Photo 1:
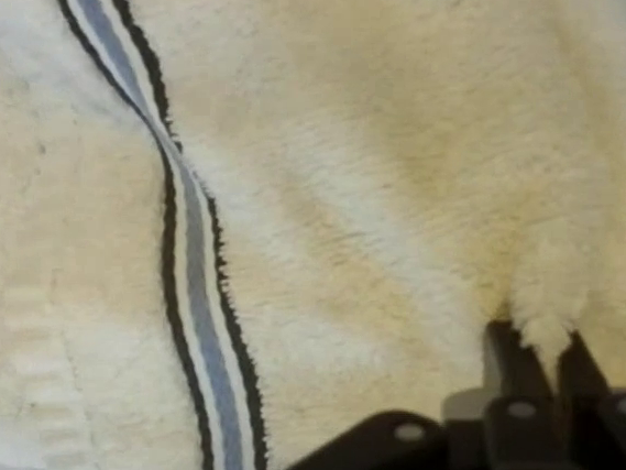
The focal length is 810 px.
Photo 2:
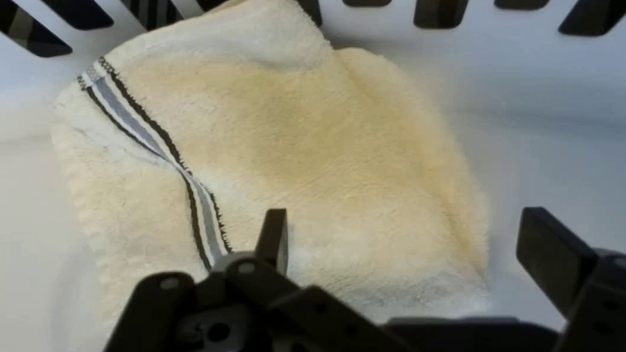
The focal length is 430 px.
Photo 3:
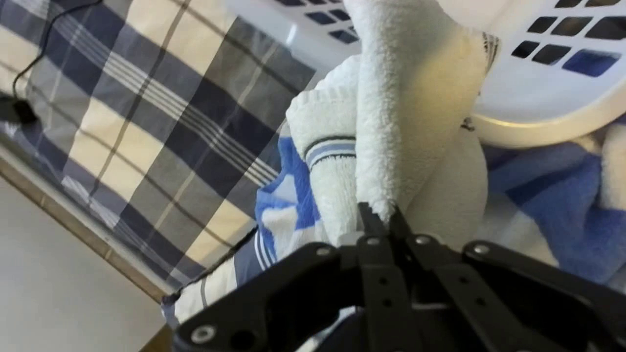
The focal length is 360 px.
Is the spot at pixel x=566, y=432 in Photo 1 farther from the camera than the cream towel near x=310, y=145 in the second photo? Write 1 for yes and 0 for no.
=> 0
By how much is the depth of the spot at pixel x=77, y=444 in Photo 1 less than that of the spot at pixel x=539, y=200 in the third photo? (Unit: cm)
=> 8.8 cm.
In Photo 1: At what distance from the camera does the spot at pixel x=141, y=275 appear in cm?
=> 18.5 cm.
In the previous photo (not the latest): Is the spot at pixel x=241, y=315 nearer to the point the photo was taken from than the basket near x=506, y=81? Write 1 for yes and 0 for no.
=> 1
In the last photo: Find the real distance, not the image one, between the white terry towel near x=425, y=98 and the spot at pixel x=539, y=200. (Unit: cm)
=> 16.6 cm.
